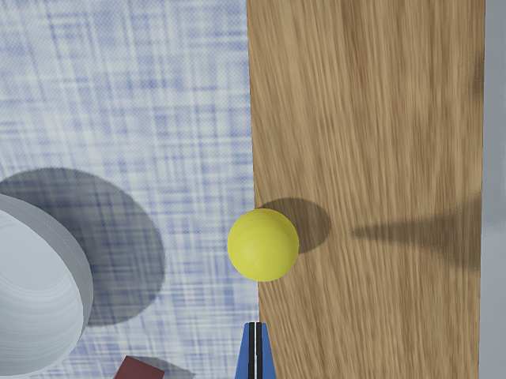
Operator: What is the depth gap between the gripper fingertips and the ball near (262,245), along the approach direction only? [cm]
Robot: Approx. 4.6 cm
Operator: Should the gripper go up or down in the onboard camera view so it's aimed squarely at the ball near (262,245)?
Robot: Up
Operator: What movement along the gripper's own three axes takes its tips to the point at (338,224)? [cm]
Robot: Right: 6.5 cm; up: 0.7 cm; forward: 9.3 cm
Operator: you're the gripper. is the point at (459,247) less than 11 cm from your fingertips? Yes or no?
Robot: No
